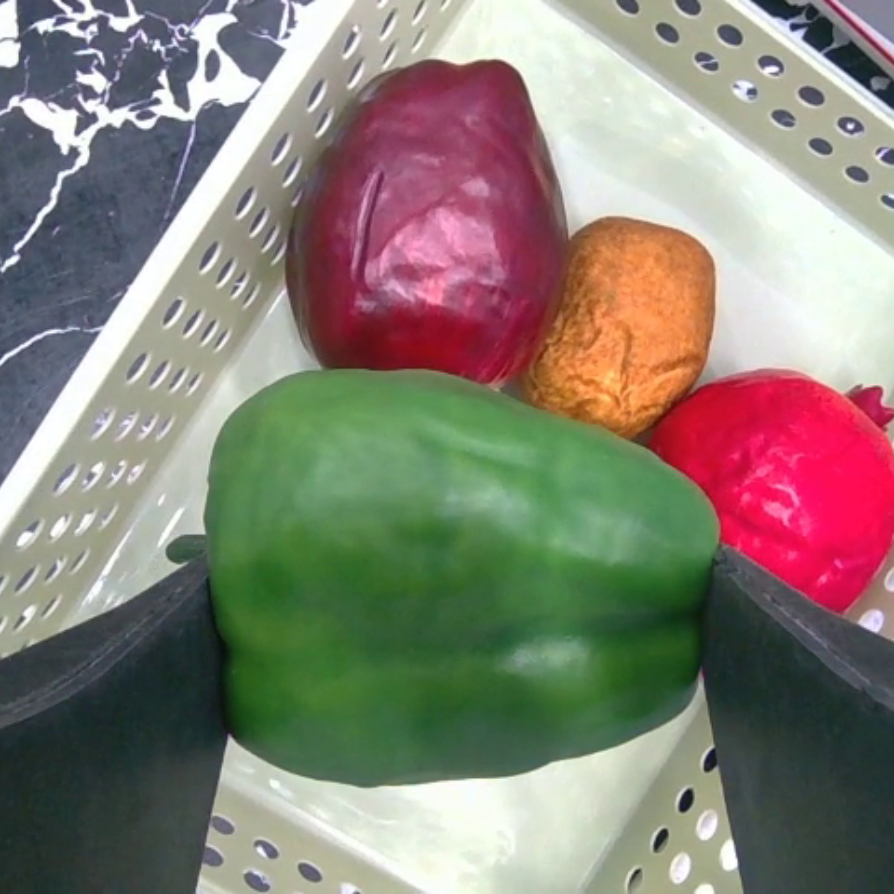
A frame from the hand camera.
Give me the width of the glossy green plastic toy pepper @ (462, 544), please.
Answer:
About 0.079 m
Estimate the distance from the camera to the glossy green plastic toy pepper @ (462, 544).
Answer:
About 0.116 m
